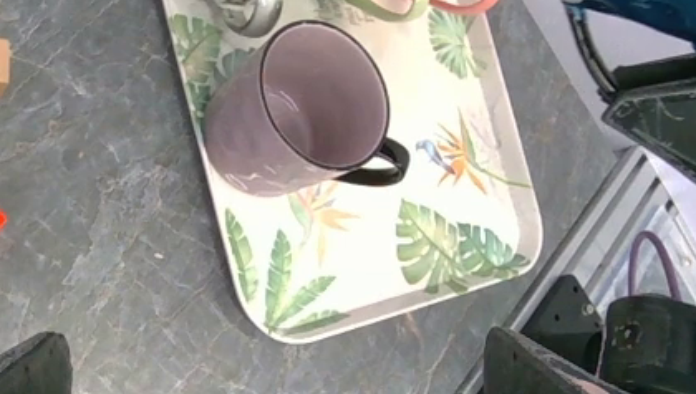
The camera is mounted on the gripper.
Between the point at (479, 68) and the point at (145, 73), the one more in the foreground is the point at (145, 73).
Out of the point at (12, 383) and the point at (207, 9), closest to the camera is the point at (12, 383).
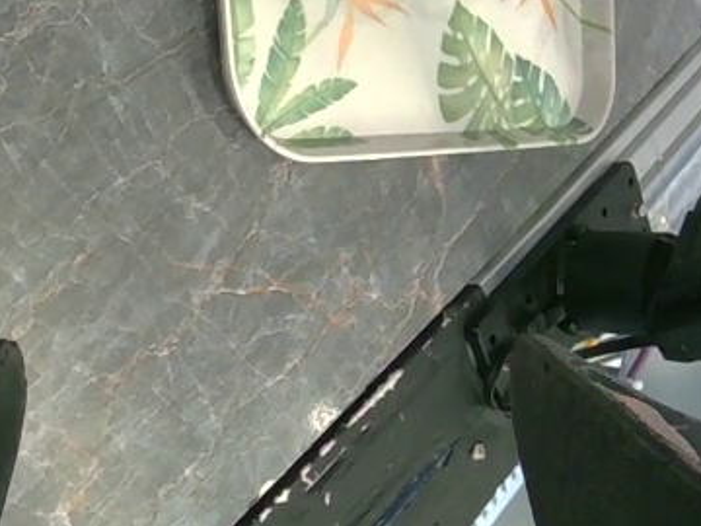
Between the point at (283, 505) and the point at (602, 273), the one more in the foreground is the point at (283, 505).
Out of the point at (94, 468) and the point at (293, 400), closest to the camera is the point at (94, 468).
